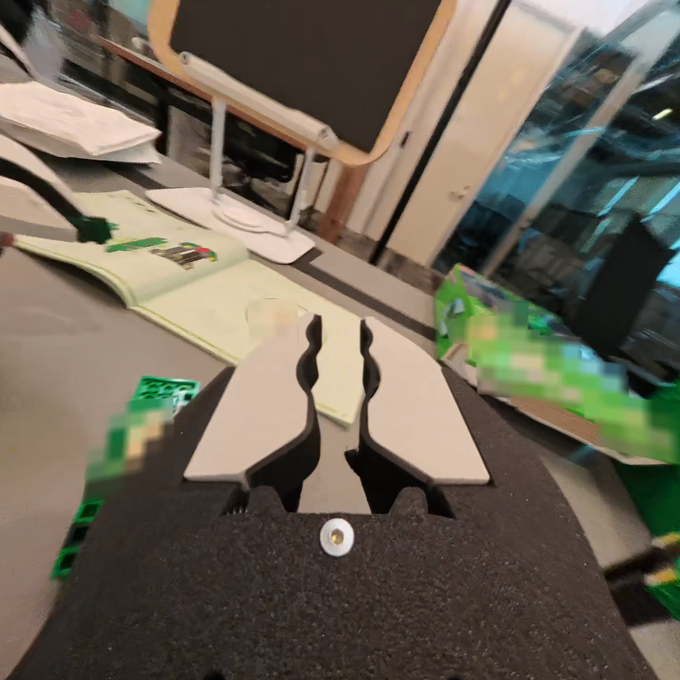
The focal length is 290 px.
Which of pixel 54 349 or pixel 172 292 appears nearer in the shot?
pixel 54 349

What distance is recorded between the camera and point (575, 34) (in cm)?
246.0

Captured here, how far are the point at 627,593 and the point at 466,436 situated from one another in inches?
6.91

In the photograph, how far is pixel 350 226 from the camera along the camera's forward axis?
12.199ft

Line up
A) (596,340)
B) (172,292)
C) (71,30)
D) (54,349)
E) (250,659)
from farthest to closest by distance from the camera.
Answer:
(71,30), (596,340), (172,292), (54,349), (250,659)

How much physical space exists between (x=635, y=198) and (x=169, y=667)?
238.42 inches

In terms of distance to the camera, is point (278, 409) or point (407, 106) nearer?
point (278, 409)

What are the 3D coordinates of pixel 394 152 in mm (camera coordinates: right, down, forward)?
(606, -2109, 3202)

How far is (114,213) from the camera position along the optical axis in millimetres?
327

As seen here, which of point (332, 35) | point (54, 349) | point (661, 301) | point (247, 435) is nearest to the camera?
point (247, 435)

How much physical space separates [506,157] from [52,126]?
395.6 centimetres

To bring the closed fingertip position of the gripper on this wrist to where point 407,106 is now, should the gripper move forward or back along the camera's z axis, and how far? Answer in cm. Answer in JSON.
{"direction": "forward", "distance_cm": 20.6}

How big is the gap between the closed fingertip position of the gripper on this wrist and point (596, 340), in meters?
1.107

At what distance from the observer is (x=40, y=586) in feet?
0.346

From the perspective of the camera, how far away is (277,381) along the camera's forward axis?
89 mm

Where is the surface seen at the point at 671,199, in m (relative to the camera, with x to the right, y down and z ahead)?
(4.610, -1.957, 3.966)

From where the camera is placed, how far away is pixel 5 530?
0.113 meters

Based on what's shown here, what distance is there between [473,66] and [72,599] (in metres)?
1.629

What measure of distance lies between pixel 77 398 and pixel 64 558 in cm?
8.8

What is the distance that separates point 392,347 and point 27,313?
0.242m

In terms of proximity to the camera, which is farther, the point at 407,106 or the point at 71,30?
the point at 71,30

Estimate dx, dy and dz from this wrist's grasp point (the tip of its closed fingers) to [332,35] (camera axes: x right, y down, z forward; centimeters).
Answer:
(-0.9, -35.0, 19.3)

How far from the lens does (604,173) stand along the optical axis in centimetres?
346.1

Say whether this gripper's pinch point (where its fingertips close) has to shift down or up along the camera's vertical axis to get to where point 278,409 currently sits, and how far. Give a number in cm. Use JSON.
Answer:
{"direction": "down", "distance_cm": 2.9}

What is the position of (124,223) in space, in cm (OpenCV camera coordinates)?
(-24.0, -12.9, 31.7)

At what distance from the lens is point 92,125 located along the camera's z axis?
38.7 centimetres

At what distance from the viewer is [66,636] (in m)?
0.042
